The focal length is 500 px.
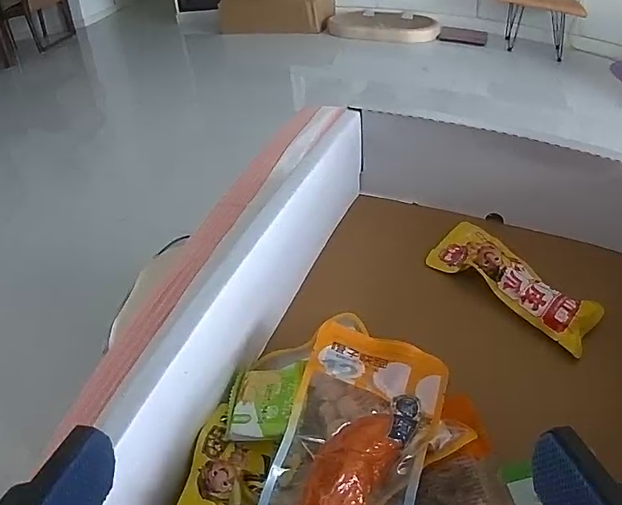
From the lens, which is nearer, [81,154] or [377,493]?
[377,493]

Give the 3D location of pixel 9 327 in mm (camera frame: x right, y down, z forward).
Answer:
(-918, 211, 1290)

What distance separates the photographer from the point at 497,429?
0.29m

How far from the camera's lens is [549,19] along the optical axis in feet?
7.47

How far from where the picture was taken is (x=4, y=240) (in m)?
1.60

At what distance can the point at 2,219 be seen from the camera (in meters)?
1.70

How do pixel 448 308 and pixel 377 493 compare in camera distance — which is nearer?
pixel 377 493

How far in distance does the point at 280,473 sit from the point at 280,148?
0.43 m

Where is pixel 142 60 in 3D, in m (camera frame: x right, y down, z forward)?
(-1.015, -1.172, 2.724)

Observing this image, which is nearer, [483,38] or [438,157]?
[438,157]

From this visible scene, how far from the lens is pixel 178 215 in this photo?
61.69 inches

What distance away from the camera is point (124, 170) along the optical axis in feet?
5.95

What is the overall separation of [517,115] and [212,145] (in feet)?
3.95

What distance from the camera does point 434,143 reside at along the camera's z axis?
0.44 metres

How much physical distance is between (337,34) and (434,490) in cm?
270.6

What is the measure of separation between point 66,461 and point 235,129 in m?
1.94

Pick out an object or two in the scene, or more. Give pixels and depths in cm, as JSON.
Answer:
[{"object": "orange packet", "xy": [354, 459], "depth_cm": 23.2}, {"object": "white box", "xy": [226, 290], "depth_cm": 29.9}]

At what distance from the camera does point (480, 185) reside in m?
0.44
